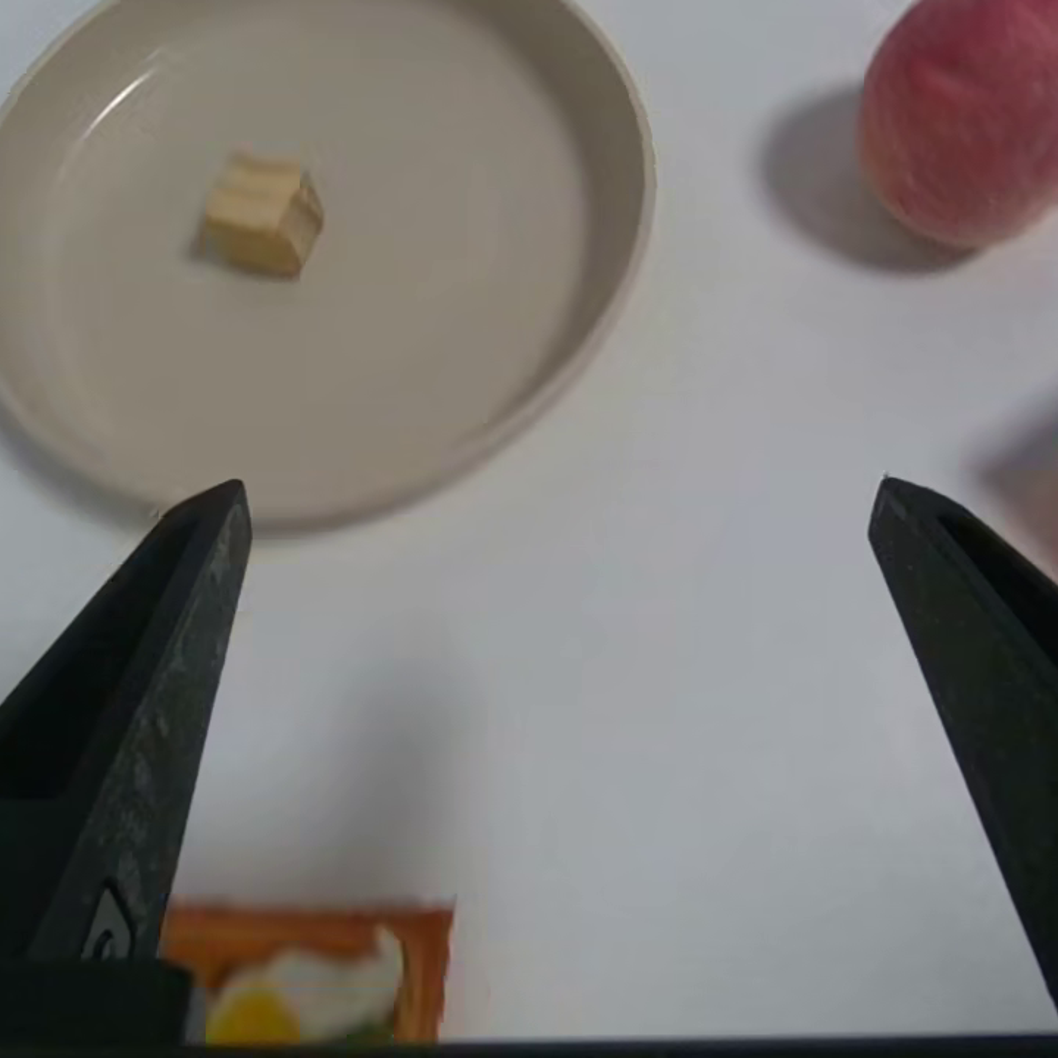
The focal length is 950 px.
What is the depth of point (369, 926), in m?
0.221
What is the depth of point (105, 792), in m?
0.075
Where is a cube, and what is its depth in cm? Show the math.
Position in the image: (263, 213)
Endpoints: (204, 204), (323, 227)
Size in pixels = √((323 - 204)² + (227 - 204)²) = 121 px
Real size ≈ 3.9 cm
Depth = focal length · real size / size in pixels = 950 · 3.9 / 121 = 30.6 cm
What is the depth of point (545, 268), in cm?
30.5
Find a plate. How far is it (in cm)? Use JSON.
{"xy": [490, 296], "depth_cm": 30.5}
